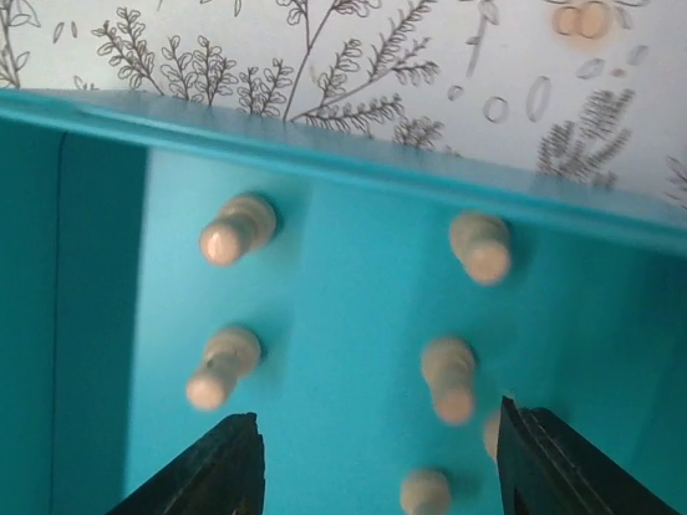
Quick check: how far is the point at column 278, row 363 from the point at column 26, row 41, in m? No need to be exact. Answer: 0.11 m or so.
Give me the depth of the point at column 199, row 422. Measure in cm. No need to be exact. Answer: Looks like 18 cm.
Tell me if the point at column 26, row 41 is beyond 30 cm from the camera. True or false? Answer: false
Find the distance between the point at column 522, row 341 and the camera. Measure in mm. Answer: Depth: 155 mm.
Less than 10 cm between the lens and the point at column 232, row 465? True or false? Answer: true
